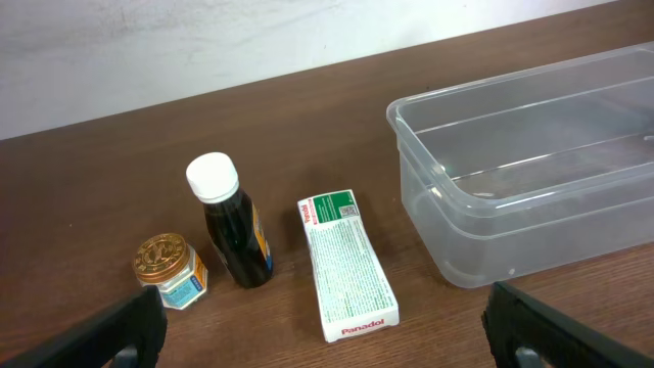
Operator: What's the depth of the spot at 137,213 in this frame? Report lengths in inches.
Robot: about 14.2 in
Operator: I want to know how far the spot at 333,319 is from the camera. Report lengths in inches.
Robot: about 8.5 in
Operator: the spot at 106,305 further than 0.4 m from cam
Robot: nope
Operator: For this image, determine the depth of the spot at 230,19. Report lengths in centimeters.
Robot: about 52.6 cm
